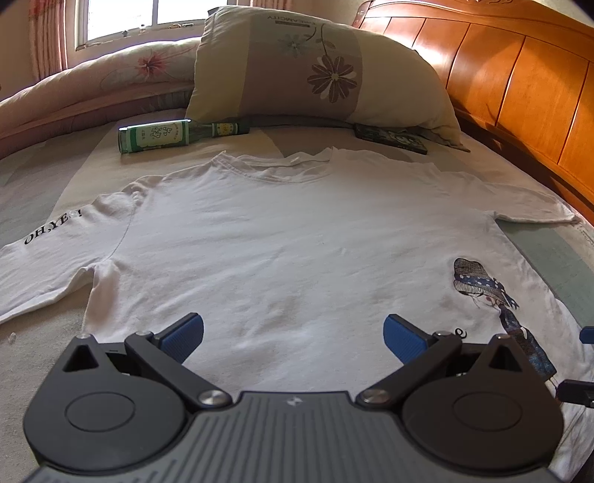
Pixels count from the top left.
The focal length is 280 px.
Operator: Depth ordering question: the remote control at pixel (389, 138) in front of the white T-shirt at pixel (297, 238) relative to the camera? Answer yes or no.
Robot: no
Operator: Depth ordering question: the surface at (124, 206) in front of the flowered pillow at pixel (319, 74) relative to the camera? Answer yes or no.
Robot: yes
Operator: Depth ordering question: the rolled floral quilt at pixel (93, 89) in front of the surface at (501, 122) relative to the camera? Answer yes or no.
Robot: yes
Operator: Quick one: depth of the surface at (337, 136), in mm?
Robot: 511 millimetres.
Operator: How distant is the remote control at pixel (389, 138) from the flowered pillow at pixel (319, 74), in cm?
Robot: Close to 19.8 centimetres.
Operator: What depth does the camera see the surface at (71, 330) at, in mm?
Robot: Approximately 156 millimetres.
